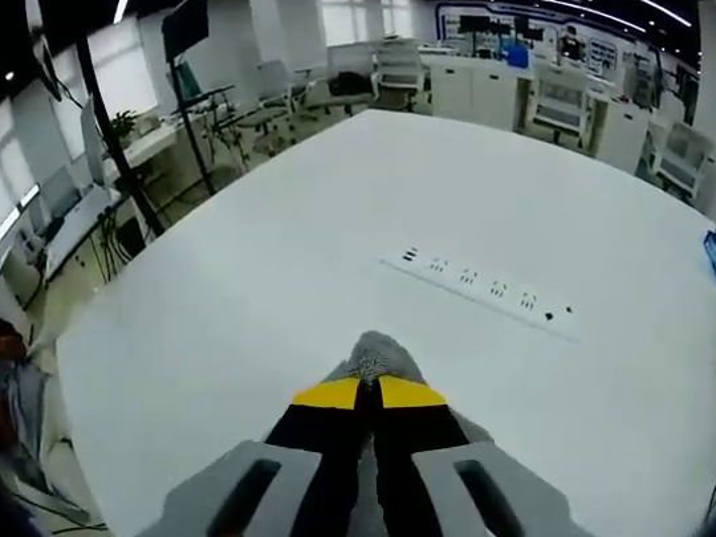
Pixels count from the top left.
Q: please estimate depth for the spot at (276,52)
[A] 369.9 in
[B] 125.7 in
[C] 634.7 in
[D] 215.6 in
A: [B] 125.7 in
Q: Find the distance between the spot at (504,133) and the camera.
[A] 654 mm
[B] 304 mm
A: [A] 654 mm
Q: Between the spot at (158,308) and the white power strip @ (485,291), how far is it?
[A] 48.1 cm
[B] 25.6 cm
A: [A] 48.1 cm
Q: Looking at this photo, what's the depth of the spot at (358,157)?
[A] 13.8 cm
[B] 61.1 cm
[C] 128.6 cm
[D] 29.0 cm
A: [B] 61.1 cm
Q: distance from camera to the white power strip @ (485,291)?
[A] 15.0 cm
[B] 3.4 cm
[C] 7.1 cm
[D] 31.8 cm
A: [D] 31.8 cm
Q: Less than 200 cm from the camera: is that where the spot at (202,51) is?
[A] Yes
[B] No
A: [B] No
